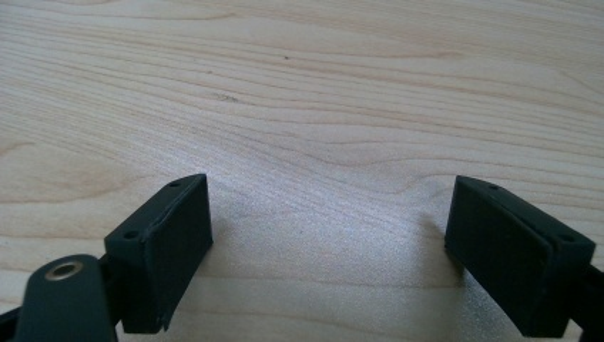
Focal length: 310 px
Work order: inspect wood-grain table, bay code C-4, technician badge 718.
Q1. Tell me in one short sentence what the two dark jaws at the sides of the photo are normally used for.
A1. They are used for gripping and holding objects.

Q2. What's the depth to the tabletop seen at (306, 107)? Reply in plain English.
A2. That's 16.4 cm.

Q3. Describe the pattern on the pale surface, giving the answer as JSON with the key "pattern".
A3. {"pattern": "wood grain"}

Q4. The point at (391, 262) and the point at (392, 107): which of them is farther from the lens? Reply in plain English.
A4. The point at (392, 107) sits farther back.

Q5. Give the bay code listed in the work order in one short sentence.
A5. The bay code listed is C-4.

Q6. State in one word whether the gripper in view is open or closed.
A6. Open

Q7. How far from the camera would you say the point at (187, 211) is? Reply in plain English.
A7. It's about 8.5 cm away.

